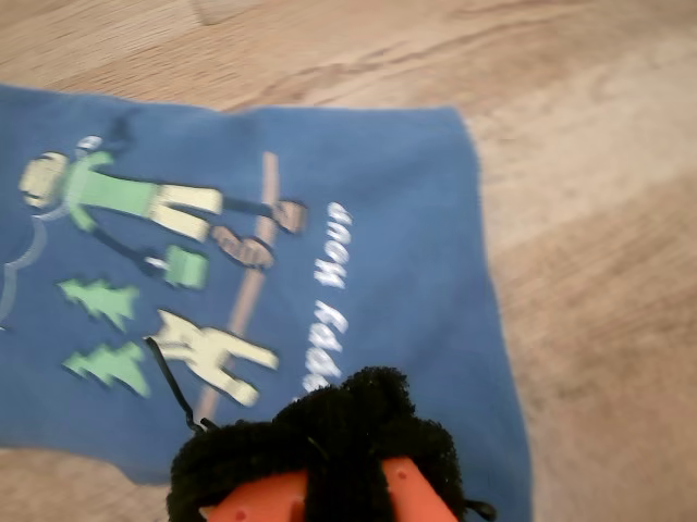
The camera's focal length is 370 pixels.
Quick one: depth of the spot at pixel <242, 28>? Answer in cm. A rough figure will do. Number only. 23
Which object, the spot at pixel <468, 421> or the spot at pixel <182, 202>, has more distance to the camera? spot at pixel <182, 202>
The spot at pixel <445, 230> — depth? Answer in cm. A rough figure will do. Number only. 18
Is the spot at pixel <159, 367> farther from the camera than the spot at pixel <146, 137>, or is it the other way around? spot at pixel <146, 137>
